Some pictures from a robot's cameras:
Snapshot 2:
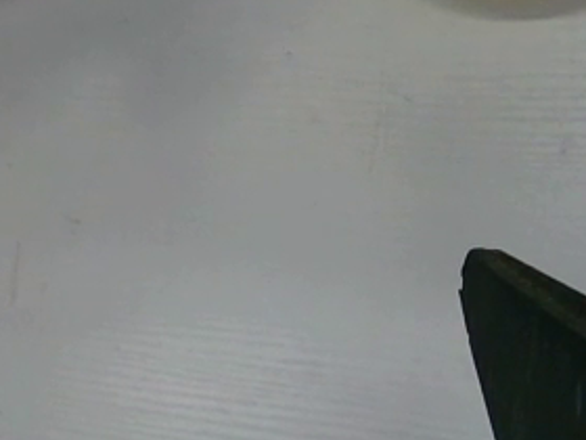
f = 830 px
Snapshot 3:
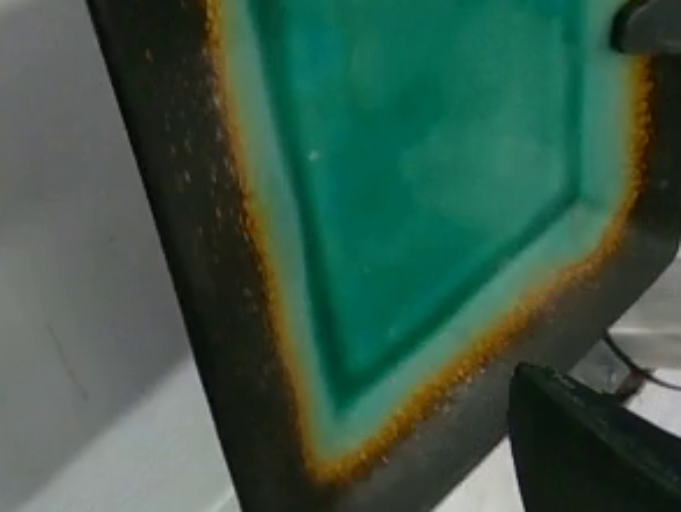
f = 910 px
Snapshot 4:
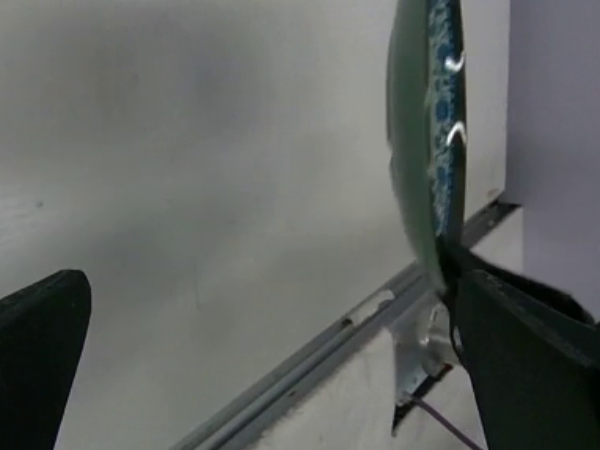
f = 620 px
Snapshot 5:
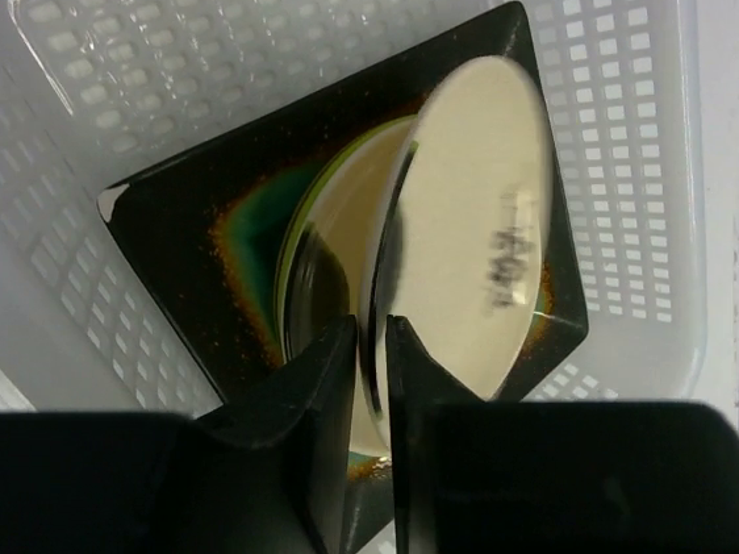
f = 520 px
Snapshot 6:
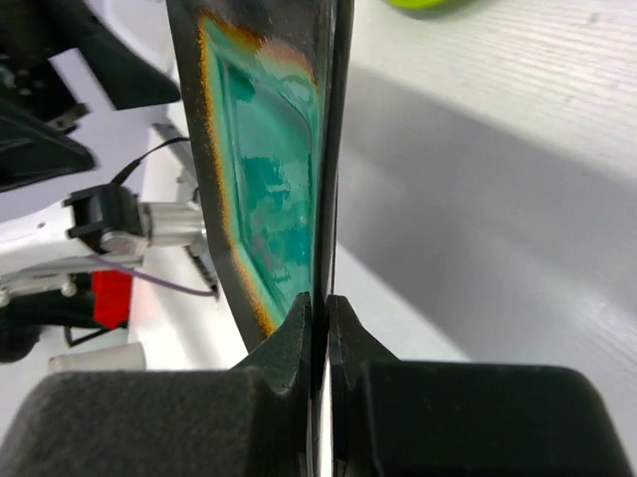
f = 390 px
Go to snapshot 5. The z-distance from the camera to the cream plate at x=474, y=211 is 0.211 m.
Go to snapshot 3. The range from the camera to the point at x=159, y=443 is 0.331 m.
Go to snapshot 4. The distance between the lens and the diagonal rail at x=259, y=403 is 0.423 m.
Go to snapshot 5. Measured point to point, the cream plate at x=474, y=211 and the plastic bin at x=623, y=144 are 0.091 m apart.
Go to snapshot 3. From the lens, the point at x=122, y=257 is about 0.319 m away.
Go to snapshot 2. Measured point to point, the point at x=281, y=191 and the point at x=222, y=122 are 0.044 m apart.
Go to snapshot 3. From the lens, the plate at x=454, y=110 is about 0.228 m away.
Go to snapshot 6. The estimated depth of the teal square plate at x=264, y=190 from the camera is 0.210 m.
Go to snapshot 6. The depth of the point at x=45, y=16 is 0.266 m.
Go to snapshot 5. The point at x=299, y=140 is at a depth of 0.191 m.
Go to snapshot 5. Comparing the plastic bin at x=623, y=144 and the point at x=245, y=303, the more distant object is the plastic bin at x=623, y=144.
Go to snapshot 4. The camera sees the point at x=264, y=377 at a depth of 0.424 m.
